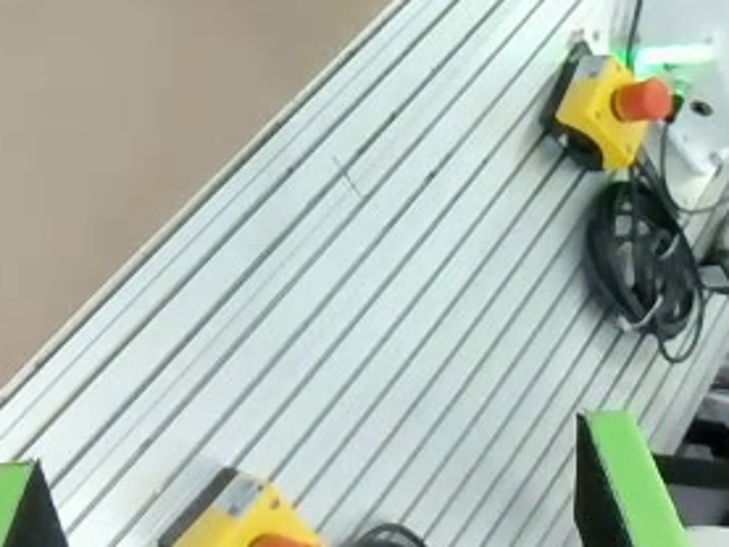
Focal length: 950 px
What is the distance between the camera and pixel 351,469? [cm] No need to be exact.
72 centimeters
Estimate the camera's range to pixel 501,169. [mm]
807 millimeters
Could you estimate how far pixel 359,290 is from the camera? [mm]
717 millimeters
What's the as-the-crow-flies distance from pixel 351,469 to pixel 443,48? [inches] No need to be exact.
14 inches
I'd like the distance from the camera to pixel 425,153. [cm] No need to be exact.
75 centimeters
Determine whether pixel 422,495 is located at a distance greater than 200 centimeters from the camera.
no
